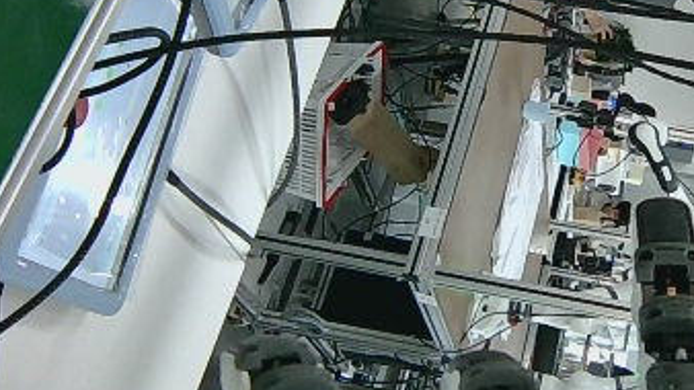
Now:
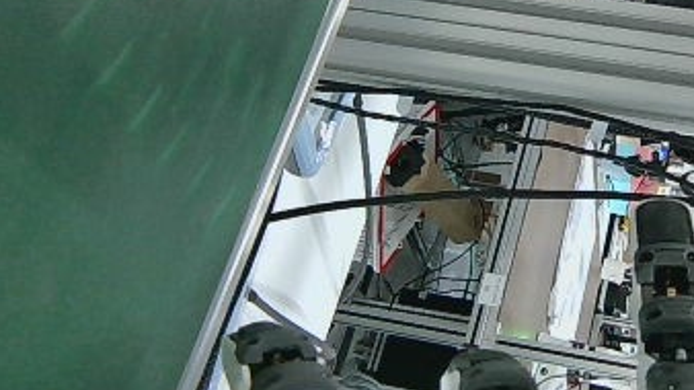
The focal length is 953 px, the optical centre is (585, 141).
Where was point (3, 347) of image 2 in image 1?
out of view
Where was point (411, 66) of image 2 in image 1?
out of view
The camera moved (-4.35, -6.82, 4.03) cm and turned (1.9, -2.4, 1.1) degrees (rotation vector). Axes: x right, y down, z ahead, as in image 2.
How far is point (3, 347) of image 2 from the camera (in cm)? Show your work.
In image 1: out of view, so can't triangulate
Estimated depth ≈ 17.8 cm
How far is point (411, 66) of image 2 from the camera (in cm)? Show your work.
In image 1: out of view, so can't triangulate
Estimated depth ≈ 47.6 cm
